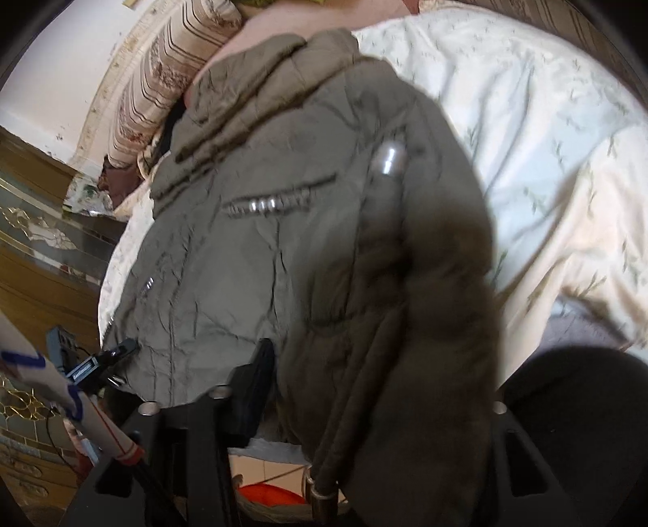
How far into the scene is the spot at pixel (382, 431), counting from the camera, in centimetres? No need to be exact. 6cm
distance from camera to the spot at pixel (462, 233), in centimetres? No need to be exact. 8cm
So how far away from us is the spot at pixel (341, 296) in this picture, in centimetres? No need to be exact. 10cm
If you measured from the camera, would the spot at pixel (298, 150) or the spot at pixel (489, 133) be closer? The spot at pixel (489, 133)
